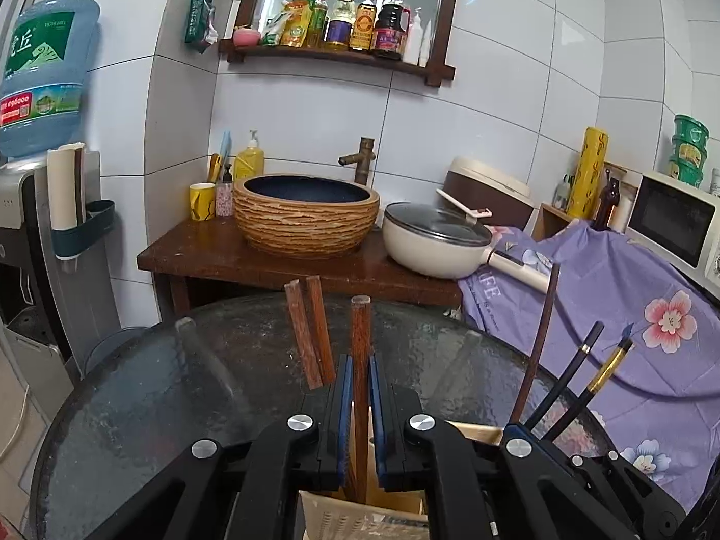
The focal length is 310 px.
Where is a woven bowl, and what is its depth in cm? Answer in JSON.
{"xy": [293, 215], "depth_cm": 63.2}
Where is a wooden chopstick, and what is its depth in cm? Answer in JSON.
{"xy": [536, 351], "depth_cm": 15.8}
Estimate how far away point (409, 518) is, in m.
0.124
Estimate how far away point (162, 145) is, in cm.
63.3
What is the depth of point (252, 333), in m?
0.466
